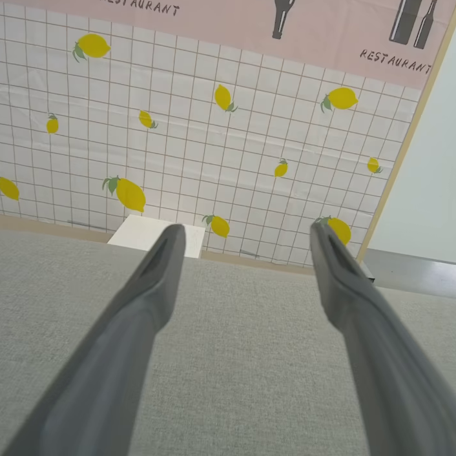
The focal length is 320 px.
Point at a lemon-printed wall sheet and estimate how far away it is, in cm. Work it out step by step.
Position in the image: (95, 121)
Edge pixels: (127, 215), (161, 32)
Size in the image = √((161 − 127)² + (215 − 32)²) = 186 px
Real size ≈ 47.0 cm
Distance = focal length × real size / size in the image = 320 × 47.0 / 186 = 80.9 cm
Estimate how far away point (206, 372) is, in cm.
23.5
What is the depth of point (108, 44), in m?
0.70
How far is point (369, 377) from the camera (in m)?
0.06
